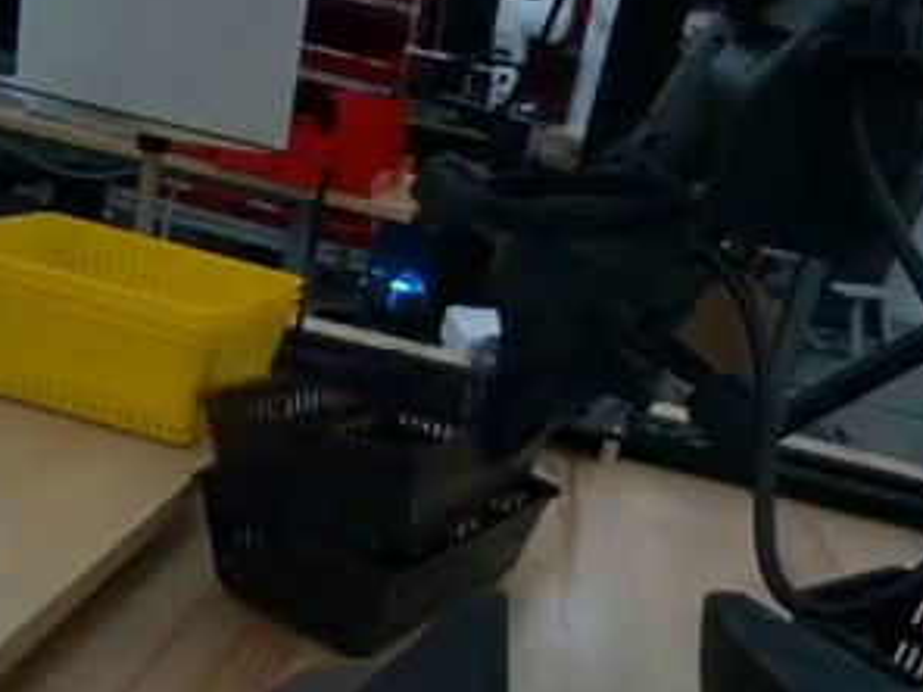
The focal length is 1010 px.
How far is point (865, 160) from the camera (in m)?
0.324
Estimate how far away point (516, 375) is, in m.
0.405
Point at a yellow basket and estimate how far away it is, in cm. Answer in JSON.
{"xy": [101, 322], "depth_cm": 46.4}
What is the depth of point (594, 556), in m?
0.587
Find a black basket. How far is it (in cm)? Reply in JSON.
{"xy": [350, 596], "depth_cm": 41.1}
